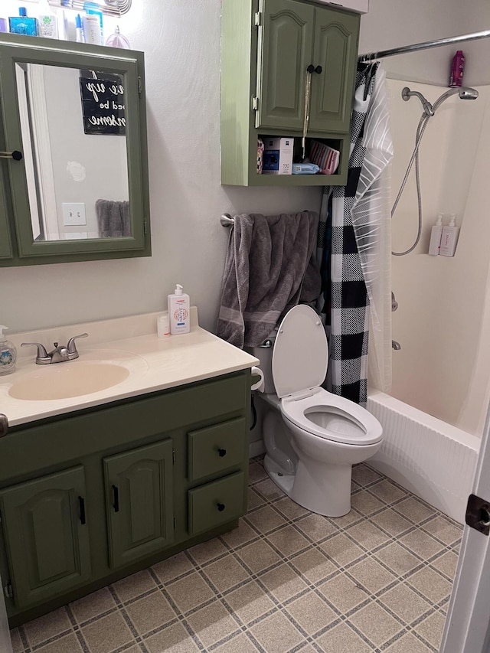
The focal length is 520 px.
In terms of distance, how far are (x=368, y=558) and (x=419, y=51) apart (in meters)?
2.33

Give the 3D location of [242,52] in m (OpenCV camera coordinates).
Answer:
(-0.01, -1.01, 1.91)

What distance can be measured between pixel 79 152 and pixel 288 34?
2.89 ft

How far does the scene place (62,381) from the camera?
1857mm

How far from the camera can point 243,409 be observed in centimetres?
200

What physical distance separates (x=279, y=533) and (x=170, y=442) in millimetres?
722

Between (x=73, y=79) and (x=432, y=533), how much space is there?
2225 mm

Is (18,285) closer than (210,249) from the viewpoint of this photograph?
Yes

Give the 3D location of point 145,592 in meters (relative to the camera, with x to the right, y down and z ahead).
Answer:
(-0.36, 0.96, 1.88)

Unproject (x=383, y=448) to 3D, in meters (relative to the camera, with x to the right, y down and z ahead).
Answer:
(0.69, 0.61, 2.59)

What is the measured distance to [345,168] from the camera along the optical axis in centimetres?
224

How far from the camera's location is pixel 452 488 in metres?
2.29

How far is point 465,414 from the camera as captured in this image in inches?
117

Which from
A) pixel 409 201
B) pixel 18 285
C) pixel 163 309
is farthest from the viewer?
pixel 409 201

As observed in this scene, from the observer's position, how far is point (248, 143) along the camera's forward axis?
6.51 ft

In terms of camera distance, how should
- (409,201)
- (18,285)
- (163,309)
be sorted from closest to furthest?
(18,285)
(163,309)
(409,201)

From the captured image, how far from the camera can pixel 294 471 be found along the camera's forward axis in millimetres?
2510

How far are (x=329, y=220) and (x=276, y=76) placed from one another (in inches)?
28.5

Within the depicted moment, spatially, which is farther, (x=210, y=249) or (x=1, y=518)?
(x=210, y=249)

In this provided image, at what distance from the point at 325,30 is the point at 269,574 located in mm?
2086

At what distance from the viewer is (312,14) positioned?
1.93m

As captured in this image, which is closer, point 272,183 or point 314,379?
point 272,183

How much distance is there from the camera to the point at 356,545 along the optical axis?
2.13 meters
